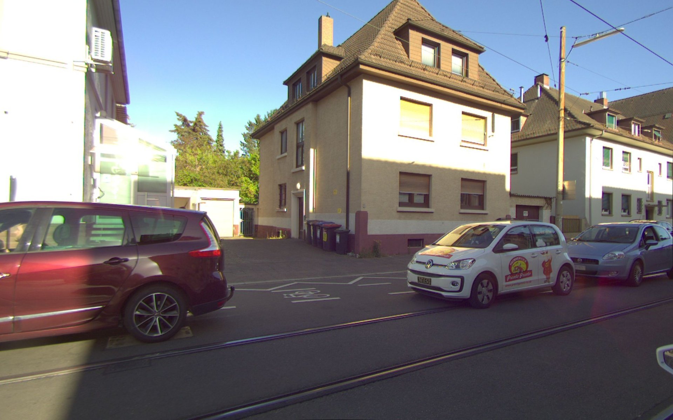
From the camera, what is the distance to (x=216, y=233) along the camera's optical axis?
486 centimetres

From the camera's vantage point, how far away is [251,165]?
4158 cm

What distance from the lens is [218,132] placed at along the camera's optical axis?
61.9 m

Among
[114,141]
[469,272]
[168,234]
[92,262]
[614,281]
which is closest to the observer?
[92,262]

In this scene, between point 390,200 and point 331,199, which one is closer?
point 390,200

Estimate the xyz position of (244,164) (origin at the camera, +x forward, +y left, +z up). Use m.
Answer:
(40.83, 11.20, 5.44)

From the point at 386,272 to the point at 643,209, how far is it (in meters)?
27.7

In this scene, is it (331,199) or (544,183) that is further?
(544,183)

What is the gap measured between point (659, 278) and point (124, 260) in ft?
37.8

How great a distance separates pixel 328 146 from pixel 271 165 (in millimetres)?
6613

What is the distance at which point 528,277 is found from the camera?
6.47 metres

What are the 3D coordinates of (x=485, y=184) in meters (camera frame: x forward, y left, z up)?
(16.72, -7.09, 1.29)

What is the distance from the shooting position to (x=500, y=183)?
1730 centimetres

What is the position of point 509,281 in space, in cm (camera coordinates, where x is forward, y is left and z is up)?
(618, -305, -119)

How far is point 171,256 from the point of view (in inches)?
160

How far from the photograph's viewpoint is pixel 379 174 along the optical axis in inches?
532

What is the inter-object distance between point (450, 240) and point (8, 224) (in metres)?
6.45

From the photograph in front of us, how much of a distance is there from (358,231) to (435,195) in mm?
4303

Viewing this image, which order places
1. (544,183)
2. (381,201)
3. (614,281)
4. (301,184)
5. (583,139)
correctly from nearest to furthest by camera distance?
(614,281)
(381,201)
(301,184)
(583,139)
(544,183)

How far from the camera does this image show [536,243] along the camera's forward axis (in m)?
6.68

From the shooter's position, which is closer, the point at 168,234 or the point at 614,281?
the point at 168,234

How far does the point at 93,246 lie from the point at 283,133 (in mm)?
16359

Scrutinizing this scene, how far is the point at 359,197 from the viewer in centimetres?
1308
